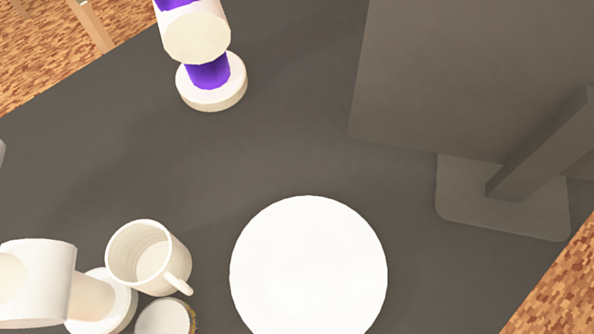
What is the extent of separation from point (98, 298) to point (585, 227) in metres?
1.669

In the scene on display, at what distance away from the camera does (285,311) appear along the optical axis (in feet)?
1.926

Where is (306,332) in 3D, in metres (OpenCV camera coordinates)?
(0.014, 0.245, 0.567)

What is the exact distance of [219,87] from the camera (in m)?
0.744

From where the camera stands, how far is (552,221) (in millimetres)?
634

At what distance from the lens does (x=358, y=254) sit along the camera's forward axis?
24.35 inches

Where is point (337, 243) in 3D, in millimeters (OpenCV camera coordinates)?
(66, 126, 633)

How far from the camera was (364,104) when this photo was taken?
54.8 centimetres

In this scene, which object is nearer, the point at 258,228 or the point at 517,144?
the point at 517,144

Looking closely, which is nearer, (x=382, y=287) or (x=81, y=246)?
(x=382, y=287)

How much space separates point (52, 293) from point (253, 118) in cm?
44.5

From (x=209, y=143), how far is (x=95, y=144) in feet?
0.722

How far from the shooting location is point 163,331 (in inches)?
21.67

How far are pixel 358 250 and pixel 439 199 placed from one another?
16.8 centimetres

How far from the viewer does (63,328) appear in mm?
589

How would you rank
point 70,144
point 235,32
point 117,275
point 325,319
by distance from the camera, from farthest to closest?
point 235,32, point 70,144, point 325,319, point 117,275

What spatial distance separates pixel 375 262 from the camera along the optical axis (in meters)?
0.604

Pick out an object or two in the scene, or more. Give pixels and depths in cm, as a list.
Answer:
- monitor [484, 103]: 49.1 cm
- mug [146, 257]: 63.1 cm
- plate [308, 270]: 61.5 cm
